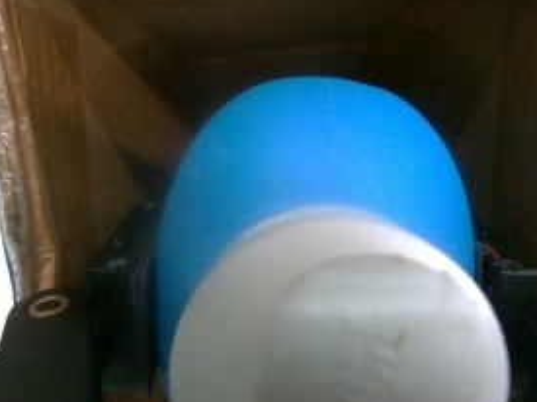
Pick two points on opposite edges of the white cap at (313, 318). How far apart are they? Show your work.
Real span ≈ 4.2 cm
Opposite edges: (182, 318), (495, 318)
Span in the image = 495 - 182 = 313 px
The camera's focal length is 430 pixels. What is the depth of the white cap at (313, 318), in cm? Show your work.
Distance = focal length · real span / span in the image = 430 · 4.2 / 313 = 5.8 cm
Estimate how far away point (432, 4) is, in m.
0.12
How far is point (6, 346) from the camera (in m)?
0.06
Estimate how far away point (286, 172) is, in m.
0.07
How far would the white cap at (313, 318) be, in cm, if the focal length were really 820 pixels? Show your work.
Distance = focal length · real span / span in the image = 820 · 4.2 / 313 = 11.0 cm
